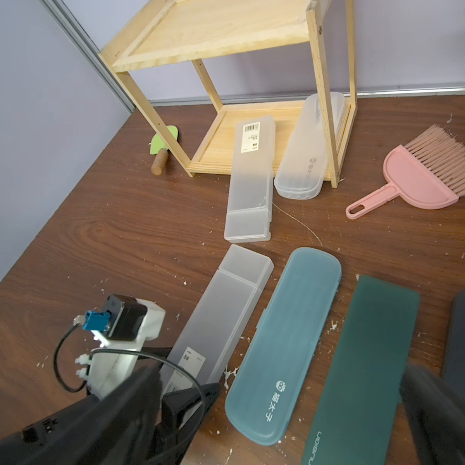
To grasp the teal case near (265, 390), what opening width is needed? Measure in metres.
0.076 m

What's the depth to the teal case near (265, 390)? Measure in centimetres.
29.9 cm

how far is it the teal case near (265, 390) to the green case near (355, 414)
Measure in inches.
3.9 in

